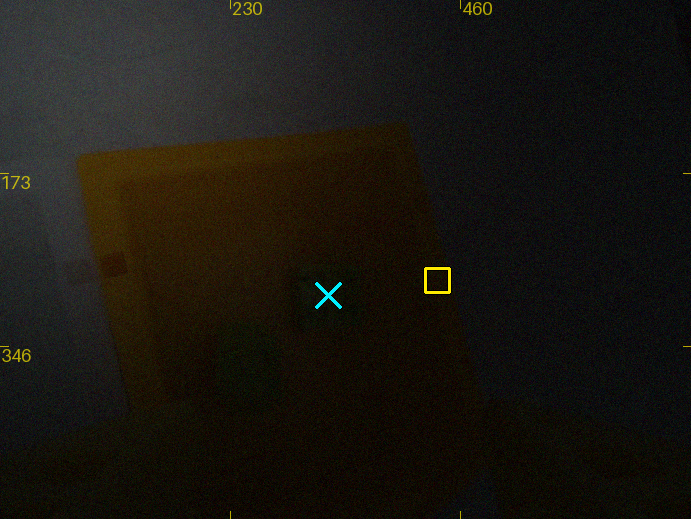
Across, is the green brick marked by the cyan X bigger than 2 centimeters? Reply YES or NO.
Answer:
YES
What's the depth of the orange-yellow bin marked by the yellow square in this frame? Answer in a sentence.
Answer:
Along the camera's viewing axis, the orange-yellow bin marked by the yellow square is 16.7 centimeters out.
